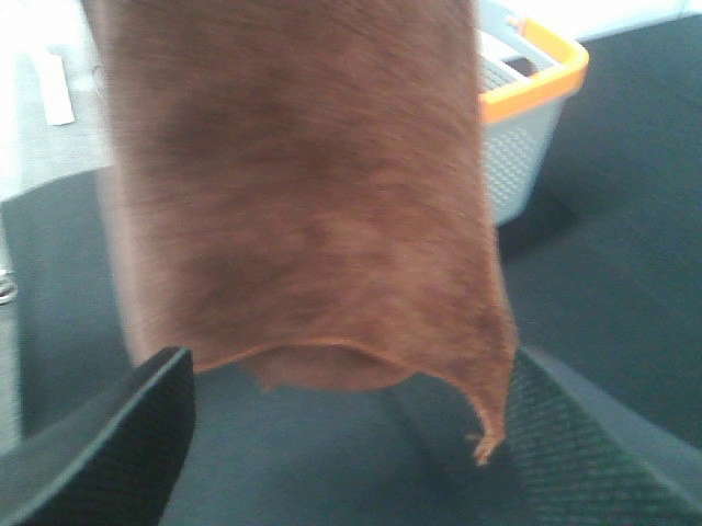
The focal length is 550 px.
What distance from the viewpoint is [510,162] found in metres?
0.448

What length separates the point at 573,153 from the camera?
0.614 meters

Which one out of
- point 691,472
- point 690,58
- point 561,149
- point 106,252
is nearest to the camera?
point 691,472

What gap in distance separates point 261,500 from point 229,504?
0.85 inches

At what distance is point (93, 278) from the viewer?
49.6cm

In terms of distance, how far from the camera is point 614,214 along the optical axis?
0.550m

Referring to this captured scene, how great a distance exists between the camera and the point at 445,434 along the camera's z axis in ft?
1.356

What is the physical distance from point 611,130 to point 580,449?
63.7 centimetres

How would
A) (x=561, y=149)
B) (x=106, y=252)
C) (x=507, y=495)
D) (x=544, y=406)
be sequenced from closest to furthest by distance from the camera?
(x=544, y=406) < (x=507, y=495) < (x=106, y=252) < (x=561, y=149)

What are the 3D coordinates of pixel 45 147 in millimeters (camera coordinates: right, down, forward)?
(-865, -274, 1569)

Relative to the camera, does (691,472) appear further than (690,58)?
No

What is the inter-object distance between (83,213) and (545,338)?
452 mm

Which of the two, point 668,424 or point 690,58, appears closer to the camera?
point 668,424

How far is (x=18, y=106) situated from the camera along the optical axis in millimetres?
1692

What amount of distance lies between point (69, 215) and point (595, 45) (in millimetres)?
702

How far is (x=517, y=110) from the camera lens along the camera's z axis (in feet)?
1.288

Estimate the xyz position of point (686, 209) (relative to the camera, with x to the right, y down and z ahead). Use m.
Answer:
(0.335, -0.034, 0.555)

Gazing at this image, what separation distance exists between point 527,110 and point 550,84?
2.3cm

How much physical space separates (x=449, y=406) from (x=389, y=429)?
5.0 cm

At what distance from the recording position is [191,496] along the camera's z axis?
15.08 inches

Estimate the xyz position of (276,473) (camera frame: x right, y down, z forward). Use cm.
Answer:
(-5.3, 16.4, 39.3)

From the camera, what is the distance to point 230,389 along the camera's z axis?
43.6 cm
